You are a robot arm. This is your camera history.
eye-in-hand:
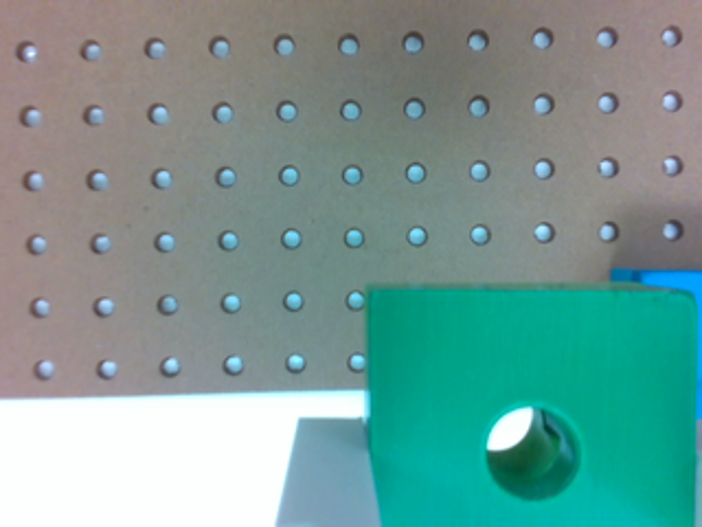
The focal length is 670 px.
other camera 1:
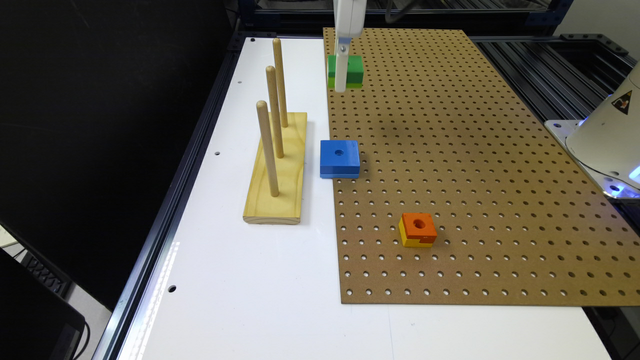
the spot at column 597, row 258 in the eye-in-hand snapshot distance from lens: 26 centimeters
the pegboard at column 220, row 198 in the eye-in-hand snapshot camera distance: 26 centimeters
